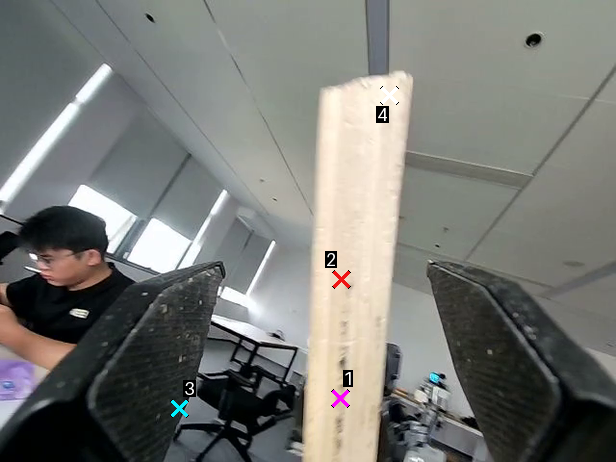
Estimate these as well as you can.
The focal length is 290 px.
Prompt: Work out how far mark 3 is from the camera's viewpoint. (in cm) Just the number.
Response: 7

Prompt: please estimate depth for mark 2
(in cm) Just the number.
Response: 10

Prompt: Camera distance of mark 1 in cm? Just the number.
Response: 11

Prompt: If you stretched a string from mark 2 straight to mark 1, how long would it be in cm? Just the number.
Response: 5

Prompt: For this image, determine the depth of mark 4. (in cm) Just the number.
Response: 10

